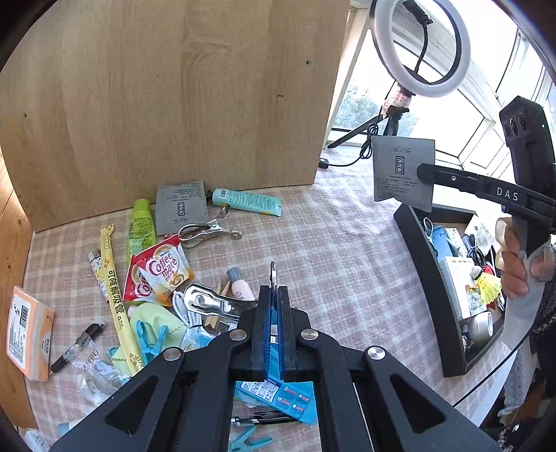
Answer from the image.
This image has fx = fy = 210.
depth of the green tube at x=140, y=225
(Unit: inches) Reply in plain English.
The green tube at x=140, y=225 has a depth from the camera of 9.7 inches.
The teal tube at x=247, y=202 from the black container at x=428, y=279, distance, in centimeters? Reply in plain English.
The teal tube at x=247, y=202 and the black container at x=428, y=279 sit about 31.9 centimeters from each other.
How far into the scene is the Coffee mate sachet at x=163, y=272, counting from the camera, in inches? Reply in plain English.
Measured from the camera, the Coffee mate sachet at x=163, y=272 is 8.4 inches away.
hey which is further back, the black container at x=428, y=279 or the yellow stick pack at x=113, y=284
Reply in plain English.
Comparing how far the black container at x=428, y=279 and the yellow stick pack at x=113, y=284 are from the camera, the farther is the black container.
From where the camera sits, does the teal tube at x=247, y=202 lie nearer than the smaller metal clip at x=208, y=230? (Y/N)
N
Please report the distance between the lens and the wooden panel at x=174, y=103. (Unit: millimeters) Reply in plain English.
The wooden panel at x=174, y=103 lies at roughly 202 millimeters from the camera.
